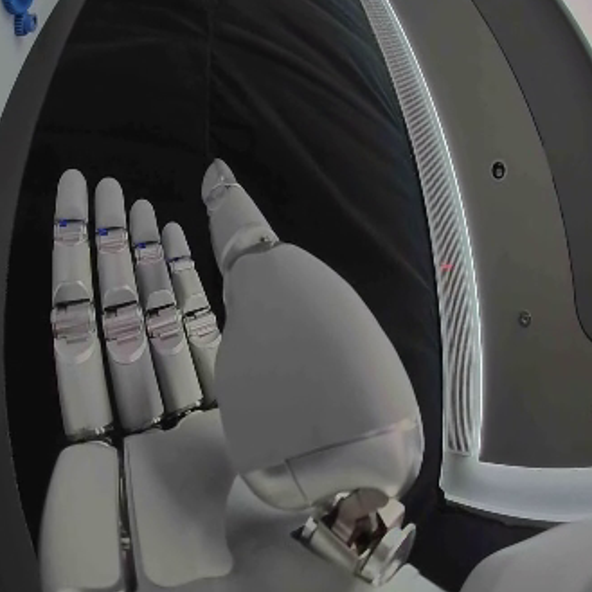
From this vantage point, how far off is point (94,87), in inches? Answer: 15.2 inches
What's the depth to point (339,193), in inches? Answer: 33.3 inches
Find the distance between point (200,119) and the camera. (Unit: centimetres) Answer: 56.2 centimetres
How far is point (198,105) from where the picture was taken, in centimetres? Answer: 56.2 centimetres
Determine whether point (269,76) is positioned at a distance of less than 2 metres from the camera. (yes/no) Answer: yes
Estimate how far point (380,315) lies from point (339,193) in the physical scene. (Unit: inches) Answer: 15.3 inches
